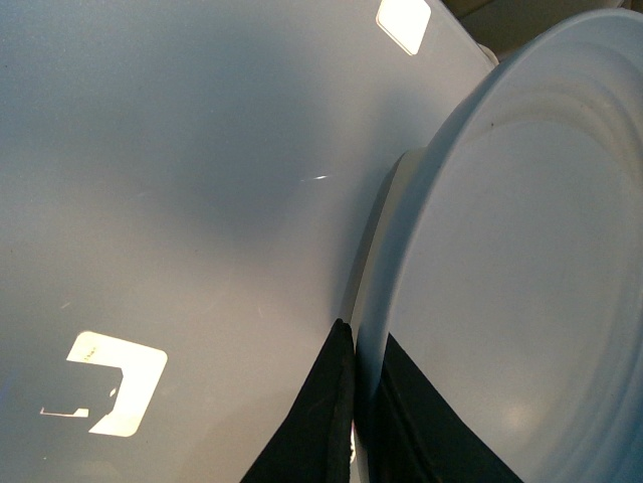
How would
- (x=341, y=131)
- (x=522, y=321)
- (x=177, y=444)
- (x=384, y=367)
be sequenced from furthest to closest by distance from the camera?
(x=341, y=131), (x=177, y=444), (x=522, y=321), (x=384, y=367)

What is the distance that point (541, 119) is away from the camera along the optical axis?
0.140 meters

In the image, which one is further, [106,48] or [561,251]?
[106,48]

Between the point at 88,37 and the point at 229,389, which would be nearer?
the point at 88,37

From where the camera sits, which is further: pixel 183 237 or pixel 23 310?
pixel 183 237

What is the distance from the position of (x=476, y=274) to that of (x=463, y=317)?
0.015m

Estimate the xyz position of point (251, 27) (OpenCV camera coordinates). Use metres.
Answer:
(-0.062, -0.197, 0.357)

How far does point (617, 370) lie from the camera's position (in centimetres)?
18.8

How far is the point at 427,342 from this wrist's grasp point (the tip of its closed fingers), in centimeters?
3.5

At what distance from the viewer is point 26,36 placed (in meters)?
0.268

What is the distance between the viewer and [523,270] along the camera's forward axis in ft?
0.481

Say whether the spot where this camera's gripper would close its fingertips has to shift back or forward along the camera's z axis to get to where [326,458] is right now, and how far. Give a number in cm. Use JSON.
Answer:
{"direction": "back", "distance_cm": 4.1}

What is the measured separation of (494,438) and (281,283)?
0.248 meters

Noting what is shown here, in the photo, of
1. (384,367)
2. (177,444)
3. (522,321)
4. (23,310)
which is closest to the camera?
(384,367)

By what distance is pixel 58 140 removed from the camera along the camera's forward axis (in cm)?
27.8

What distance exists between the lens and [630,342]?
0.190m

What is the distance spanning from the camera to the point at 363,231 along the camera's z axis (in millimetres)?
426

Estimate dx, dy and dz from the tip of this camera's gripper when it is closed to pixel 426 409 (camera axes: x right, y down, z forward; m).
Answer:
(0.010, 0.008, -0.030)

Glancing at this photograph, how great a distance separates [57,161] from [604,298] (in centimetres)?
33.7

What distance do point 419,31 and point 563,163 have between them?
1.288ft

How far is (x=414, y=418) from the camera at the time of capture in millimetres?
69

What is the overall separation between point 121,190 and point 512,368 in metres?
0.283

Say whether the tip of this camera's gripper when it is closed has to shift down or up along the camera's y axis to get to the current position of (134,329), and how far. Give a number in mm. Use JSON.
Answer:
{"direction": "down", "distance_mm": 41}

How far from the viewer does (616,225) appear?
17.4 cm

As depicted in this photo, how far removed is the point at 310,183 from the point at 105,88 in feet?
0.613

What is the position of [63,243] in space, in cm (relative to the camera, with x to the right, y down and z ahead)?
(-18.1, -0.3, 28.0)

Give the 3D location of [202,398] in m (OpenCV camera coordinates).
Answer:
(-0.099, 0.126, 0.332)
